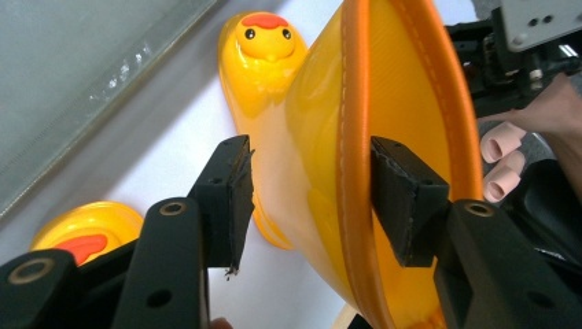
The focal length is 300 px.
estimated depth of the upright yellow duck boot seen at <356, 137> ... 9.0 centimetres
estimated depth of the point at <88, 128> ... 23.9 centimetres
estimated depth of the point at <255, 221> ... 25.9 centimetres
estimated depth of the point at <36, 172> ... 22.7 centimetres
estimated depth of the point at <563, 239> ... 35.8 centimetres
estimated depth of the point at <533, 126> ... 28.1 centimetres
